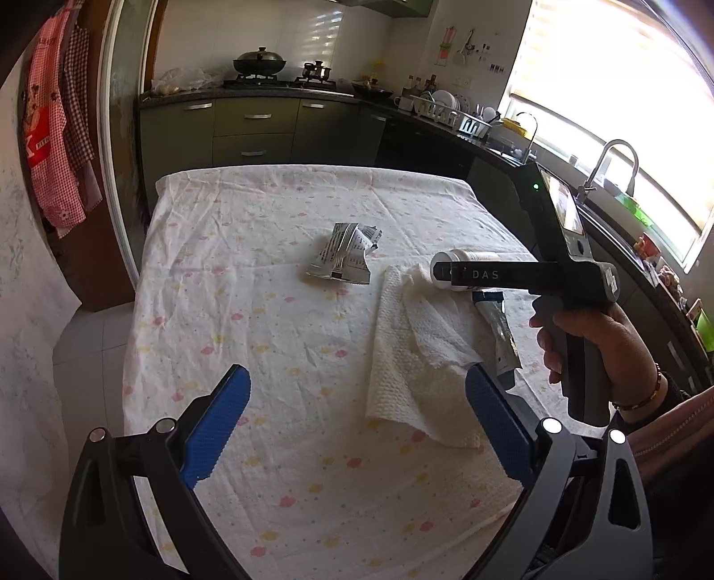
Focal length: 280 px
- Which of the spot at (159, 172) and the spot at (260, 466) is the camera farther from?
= spot at (159, 172)
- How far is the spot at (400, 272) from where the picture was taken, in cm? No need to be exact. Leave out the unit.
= 29
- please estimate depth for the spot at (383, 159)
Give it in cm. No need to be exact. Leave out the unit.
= 138
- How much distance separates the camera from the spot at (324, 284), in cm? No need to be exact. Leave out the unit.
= 26
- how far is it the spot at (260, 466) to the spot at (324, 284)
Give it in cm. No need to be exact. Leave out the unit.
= 17
